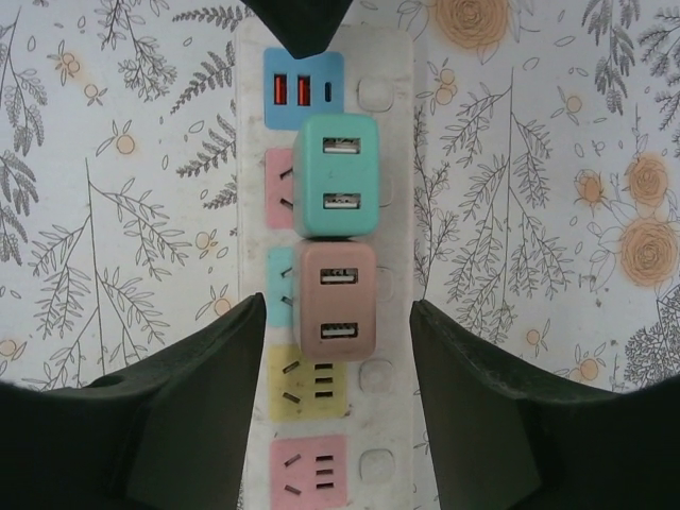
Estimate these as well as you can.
If each object's y is its pixel distance from the top edge of the image, which is farther from zero, the teal plug at (339, 175) or the pink plug at (337, 299)? Answer: The pink plug.
In a coordinate system for this image where y increases upward, would the teal plug at (339, 175) get a lower y value than the pink plug at (337, 299)? Answer: No.
